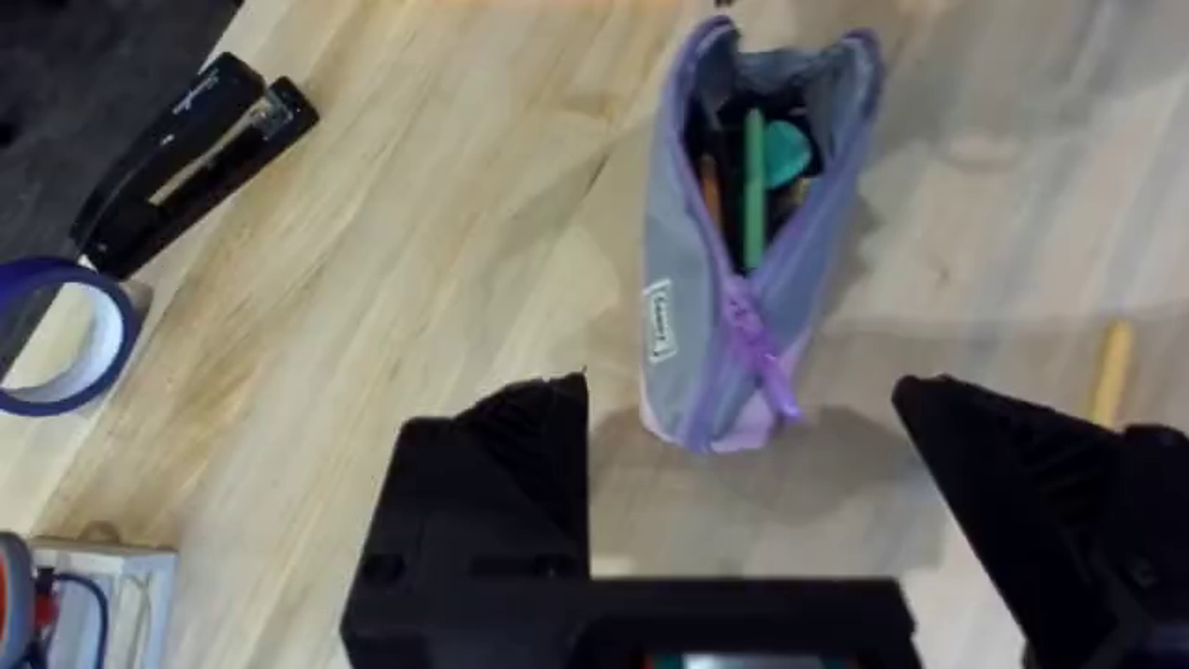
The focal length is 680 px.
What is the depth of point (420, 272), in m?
0.434
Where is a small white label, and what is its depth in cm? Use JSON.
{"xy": [658, 294], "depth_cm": 34.7}
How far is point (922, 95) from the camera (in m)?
0.401
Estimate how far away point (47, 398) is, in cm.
42.5
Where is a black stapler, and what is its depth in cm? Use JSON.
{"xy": [229, 127], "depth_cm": 44.3}
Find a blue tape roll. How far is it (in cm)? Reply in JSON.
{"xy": [88, 378], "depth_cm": 44.4}
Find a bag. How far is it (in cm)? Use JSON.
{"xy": [729, 322], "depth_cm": 29.9}
